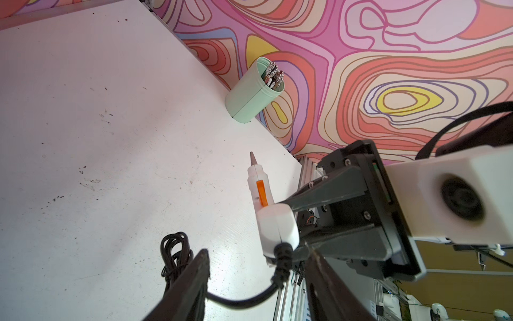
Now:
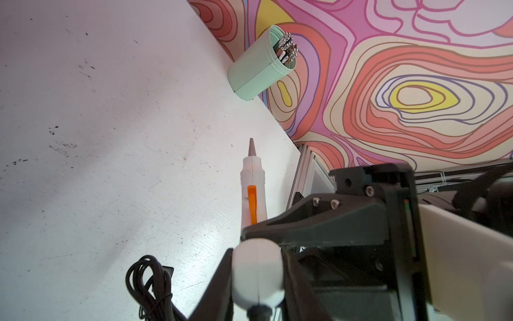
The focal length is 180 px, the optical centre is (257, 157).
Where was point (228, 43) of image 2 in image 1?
[224, 75]
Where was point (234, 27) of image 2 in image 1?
[228, 61]
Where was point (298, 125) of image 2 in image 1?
[296, 140]
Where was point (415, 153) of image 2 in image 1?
[413, 153]
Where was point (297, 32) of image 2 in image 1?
[283, 59]
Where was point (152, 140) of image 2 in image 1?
[162, 169]
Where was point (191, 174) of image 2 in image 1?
[197, 196]
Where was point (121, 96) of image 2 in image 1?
[134, 135]
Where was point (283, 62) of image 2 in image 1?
[271, 87]
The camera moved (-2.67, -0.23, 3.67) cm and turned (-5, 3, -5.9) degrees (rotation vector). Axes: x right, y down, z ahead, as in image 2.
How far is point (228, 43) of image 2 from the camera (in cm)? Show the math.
Match in image 1: (224, 75)
Lens distortion: small, but non-square pixels can throw off triangulation
Estimated depth ≈ 55.8 cm
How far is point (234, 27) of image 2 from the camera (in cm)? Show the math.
Match in image 1: (228, 61)
Lens distortion: small, but non-square pixels can throw off triangulation
Estimated depth ≈ 52.1 cm
